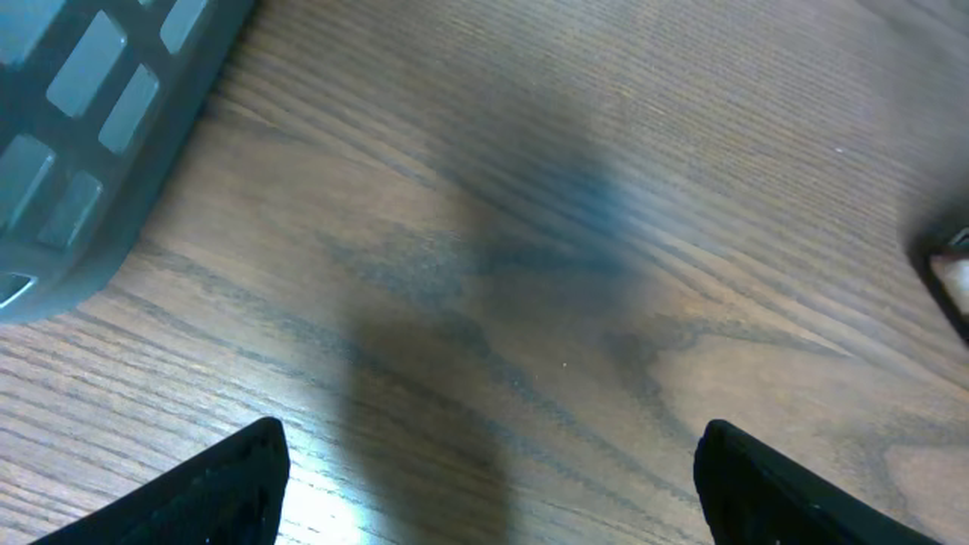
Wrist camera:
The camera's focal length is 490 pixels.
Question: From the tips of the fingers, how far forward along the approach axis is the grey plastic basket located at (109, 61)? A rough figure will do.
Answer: Around 7 centimeters

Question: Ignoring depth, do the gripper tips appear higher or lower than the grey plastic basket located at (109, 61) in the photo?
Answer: Lower

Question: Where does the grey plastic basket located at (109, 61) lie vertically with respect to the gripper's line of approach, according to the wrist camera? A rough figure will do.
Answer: Up: 7 centimeters

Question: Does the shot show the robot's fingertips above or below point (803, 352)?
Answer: Below

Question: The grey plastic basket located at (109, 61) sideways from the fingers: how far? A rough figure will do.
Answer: Left: 10 centimeters

